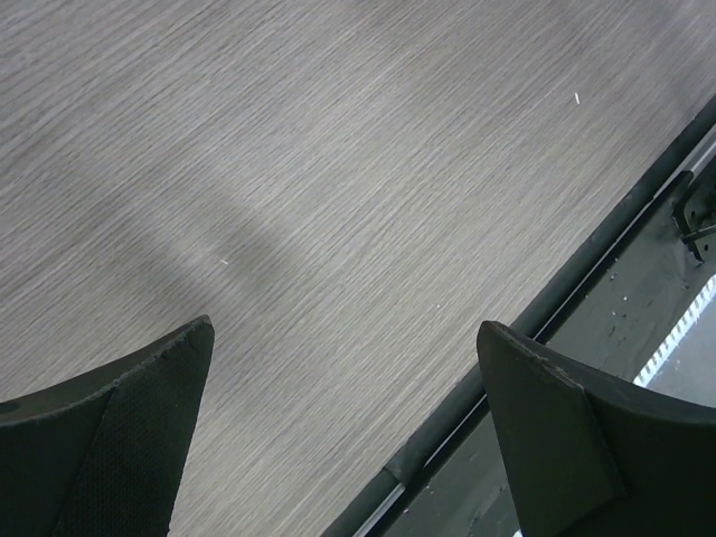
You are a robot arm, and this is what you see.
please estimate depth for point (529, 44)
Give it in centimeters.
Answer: I'd say 30.6 cm.
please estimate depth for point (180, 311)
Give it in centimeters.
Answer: I'd say 23.1 cm.
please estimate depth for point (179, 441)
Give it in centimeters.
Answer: I'd say 11.7 cm.
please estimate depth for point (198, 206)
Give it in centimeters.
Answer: I'd say 22.9 cm.
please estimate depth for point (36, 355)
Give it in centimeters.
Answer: I'd say 20.6 cm.
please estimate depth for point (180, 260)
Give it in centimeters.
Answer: I'd say 22.8 cm.
